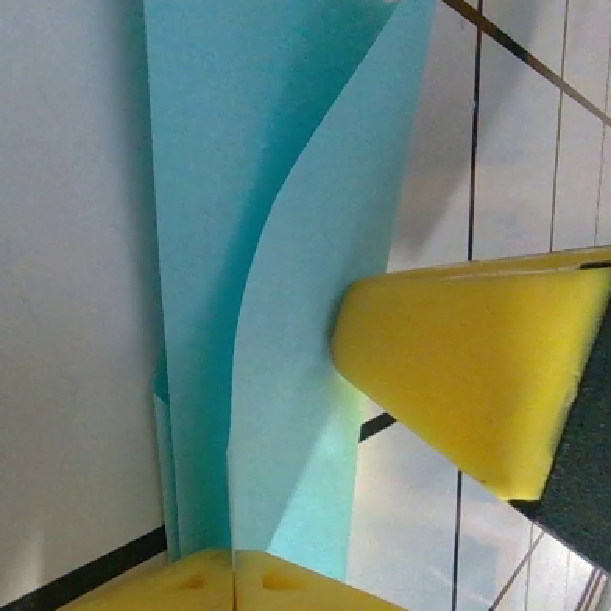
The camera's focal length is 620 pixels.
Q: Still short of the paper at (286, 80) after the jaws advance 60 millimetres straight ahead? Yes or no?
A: no
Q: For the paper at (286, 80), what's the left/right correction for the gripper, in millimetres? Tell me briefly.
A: Just about 9 millimetres to the right.
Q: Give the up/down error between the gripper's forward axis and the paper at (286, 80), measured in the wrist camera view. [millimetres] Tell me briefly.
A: Target offset 68 millimetres up.
